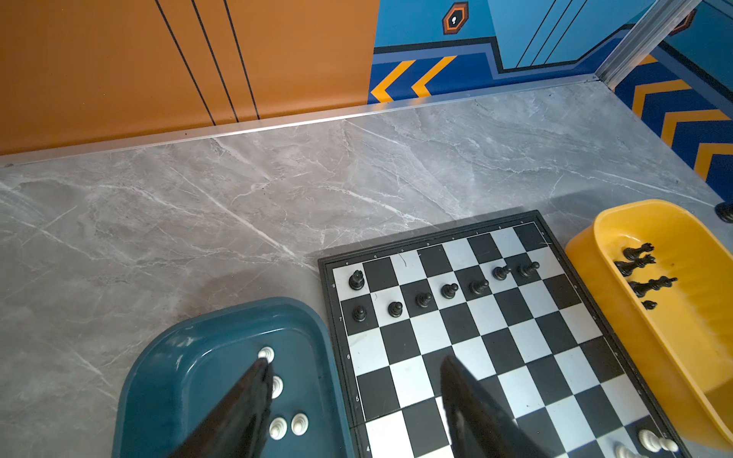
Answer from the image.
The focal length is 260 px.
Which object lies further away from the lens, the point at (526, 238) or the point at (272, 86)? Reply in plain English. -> The point at (272, 86) is the farther one.
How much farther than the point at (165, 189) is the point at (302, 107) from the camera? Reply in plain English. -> Estimated 0.108 metres.
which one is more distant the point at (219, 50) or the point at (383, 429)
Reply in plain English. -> the point at (219, 50)
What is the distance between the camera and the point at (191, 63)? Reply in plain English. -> Estimated at 0.357 metres.
